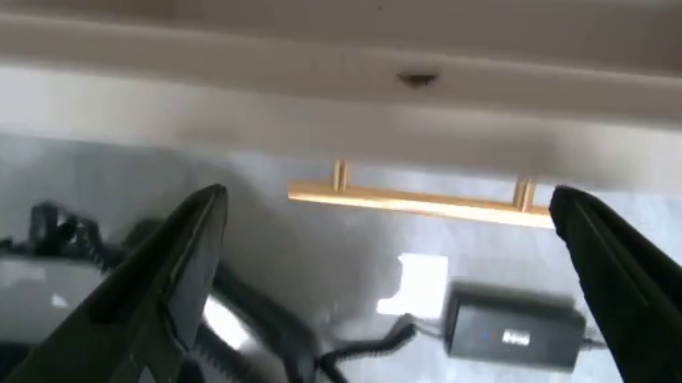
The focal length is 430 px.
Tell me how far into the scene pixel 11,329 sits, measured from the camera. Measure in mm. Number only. 468
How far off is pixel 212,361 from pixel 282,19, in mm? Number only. 332
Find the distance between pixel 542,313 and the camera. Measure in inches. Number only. 25.6
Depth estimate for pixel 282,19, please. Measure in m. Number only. 0.285
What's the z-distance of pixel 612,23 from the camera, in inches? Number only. 10.6
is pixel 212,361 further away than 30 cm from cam yes
